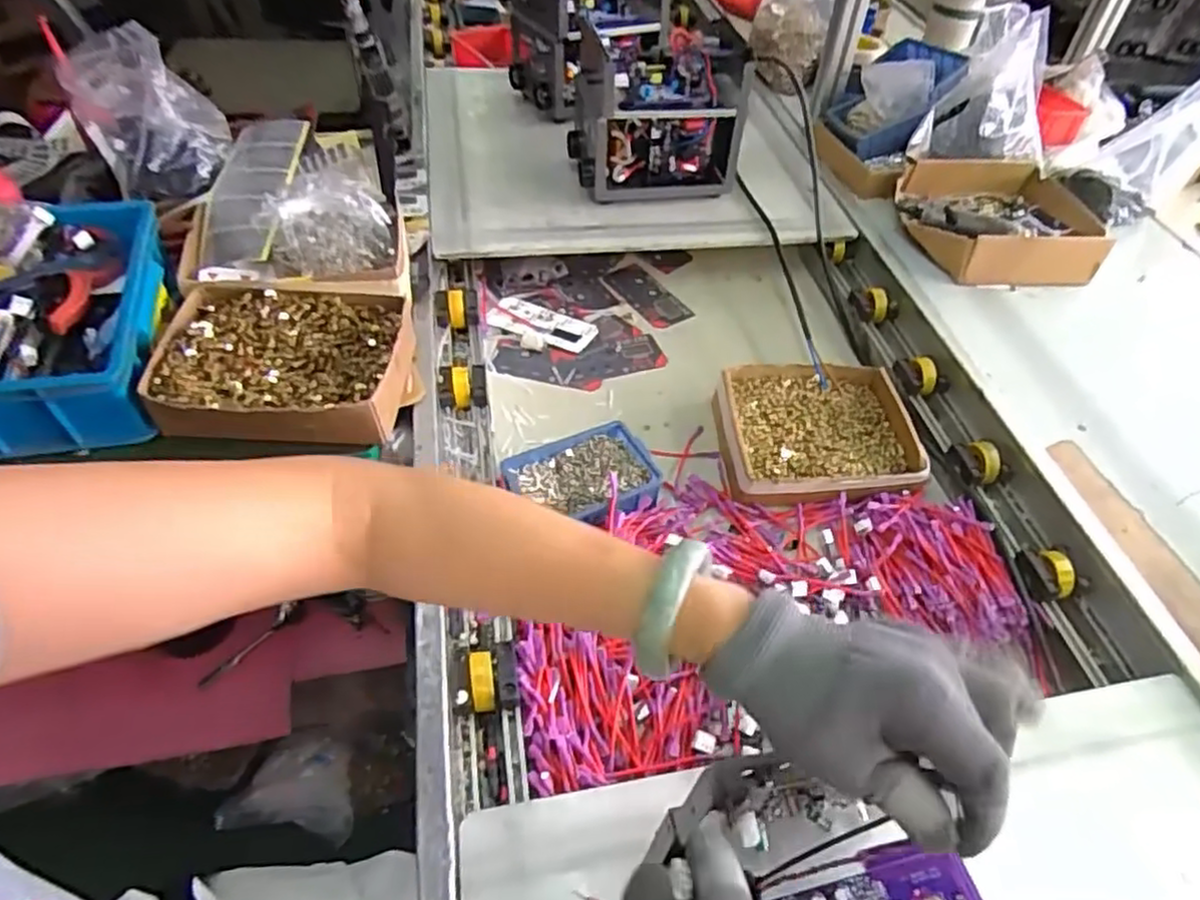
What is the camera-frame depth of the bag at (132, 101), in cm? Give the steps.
Edges: (97, 32), (198, 195)
Real size across the line of sight ≈ 22.5 cm
Apparent size = sqrt((198 - 97)^2 + (195 - 32)^2) = 192 px
Focal length ≈ 700 px
Depth = focal length * real size / apparent size = 700 * 22.5 / 192 = 82.0 cm
